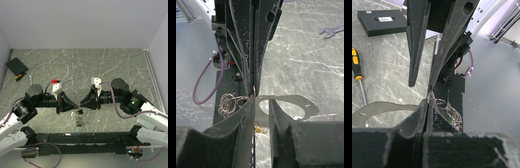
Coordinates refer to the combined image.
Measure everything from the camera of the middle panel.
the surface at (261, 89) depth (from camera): 46.2 cm
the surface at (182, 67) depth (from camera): 57.4 cm
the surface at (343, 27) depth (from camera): 50.7 cm
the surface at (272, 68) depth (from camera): 49.1 cm
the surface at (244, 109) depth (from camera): 11.2 cm
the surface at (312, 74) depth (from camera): 44.9 cm
